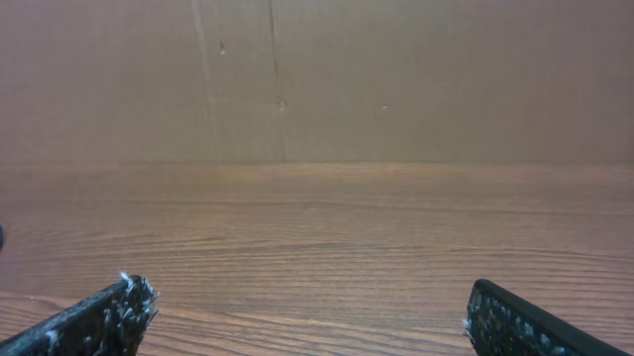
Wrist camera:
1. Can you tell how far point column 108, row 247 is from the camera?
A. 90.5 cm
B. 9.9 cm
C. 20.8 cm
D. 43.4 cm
D
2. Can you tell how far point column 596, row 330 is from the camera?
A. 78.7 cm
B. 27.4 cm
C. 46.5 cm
B
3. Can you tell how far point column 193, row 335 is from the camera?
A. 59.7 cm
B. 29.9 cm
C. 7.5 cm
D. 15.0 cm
B
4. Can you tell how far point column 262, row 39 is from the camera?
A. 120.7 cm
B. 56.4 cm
B
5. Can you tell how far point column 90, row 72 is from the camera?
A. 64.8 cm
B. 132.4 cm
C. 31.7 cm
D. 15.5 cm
A
